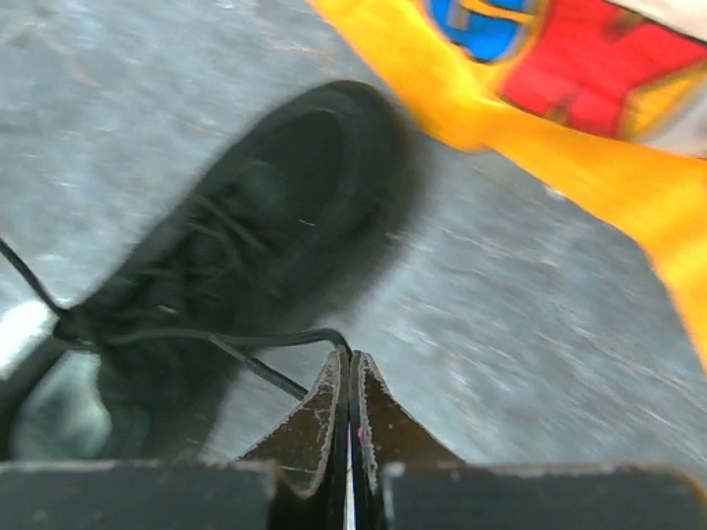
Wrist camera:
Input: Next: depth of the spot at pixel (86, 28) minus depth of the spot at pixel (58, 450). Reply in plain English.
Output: I'd say 3.4 in.
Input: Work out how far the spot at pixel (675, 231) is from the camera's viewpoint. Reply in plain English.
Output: About 9.5 in.
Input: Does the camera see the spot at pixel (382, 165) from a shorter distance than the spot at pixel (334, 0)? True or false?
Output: True.
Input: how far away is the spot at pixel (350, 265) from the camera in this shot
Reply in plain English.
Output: Depth: 10.7 in.
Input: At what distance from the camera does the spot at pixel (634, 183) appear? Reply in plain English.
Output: That's 10.0 in.
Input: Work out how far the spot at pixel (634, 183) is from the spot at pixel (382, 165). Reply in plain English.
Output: They're about 4.7 in apart.
